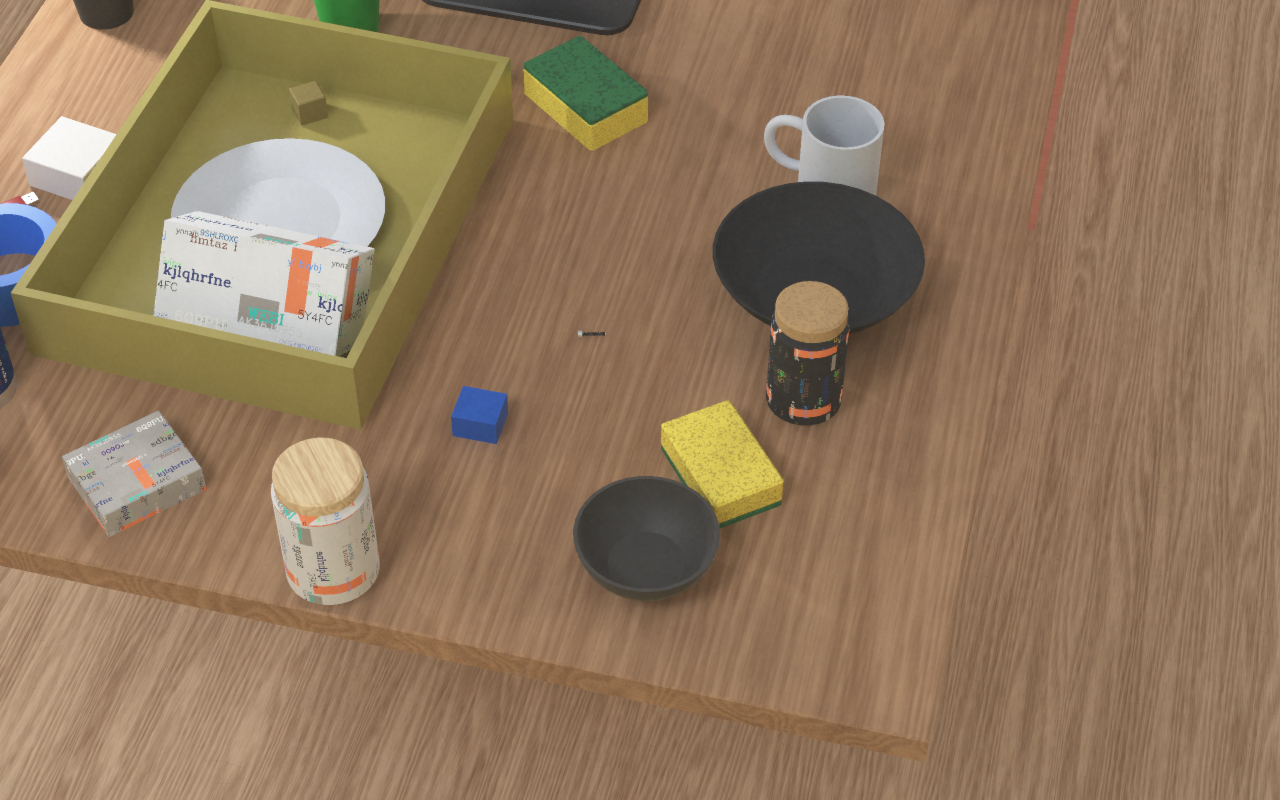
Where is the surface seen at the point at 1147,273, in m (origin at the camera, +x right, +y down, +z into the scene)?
(0.711, -0.177, 3.085)

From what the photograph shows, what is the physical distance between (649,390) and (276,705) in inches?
37.37

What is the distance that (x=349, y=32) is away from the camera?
6.677 ft

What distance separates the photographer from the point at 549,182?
6.601ft

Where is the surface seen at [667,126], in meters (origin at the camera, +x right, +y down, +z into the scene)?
(0.026, -0.256, 2.064)

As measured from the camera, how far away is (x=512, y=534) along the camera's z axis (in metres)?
1.74

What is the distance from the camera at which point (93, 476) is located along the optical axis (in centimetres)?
174.3

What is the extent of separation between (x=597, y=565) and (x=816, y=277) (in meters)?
0.37

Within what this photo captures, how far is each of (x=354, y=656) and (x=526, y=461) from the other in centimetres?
92.9

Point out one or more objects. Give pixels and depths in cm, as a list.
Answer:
- jar [807, 353]: 174.6 cm
- box [65, 157]: 198.0 cm

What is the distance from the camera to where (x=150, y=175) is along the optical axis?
2007 mm

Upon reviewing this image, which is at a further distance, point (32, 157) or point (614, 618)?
point (32, 157)

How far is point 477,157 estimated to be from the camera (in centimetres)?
197.7

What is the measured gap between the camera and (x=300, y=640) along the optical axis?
8.738ft

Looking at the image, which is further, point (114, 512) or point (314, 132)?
point (314, 132)

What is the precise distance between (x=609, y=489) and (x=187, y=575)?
335 mm

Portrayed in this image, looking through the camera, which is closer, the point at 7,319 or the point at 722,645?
the point at 722,645

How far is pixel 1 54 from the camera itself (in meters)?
3.39
